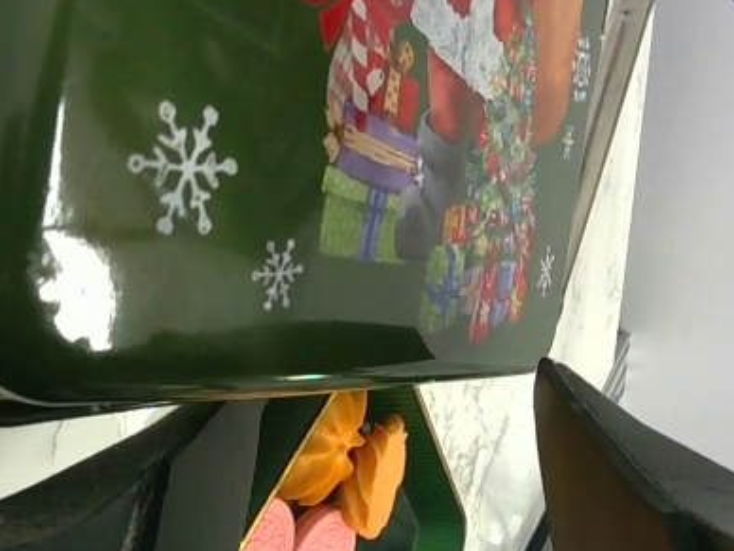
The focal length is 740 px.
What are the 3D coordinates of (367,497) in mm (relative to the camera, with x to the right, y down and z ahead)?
(0, 73, 243)

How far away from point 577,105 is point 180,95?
0.467ft

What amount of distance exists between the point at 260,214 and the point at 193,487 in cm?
3.8

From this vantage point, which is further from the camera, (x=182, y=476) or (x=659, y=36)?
(x=659, y=36)

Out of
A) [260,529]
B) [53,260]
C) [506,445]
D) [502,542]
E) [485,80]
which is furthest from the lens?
[502,542]

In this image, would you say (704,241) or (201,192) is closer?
(201,192)

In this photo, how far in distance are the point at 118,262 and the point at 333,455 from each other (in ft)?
0.532

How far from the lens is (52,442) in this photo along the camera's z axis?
157 millimetres

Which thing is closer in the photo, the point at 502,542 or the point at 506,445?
the point at 506,445

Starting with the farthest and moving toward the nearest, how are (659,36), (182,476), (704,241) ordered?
1. (704,241)
2. (659,36)
3. (182,476)

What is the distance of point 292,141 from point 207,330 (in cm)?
2.7

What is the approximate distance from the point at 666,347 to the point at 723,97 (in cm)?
26.7

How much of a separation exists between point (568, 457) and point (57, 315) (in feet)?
0.256

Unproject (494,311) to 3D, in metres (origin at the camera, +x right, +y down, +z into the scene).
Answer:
(0.030, 0.008, 0.170)

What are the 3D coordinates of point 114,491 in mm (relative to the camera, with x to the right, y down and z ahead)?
(-28, 24, 83)

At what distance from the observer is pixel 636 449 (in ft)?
0.306

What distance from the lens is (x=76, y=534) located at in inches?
2.69

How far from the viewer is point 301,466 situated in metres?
0.219

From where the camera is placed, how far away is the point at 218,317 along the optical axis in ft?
0.301

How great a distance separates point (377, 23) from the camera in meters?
0.110

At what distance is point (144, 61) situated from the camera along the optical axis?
7.6cm

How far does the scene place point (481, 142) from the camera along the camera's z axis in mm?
148

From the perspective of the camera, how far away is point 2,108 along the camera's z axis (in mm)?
68
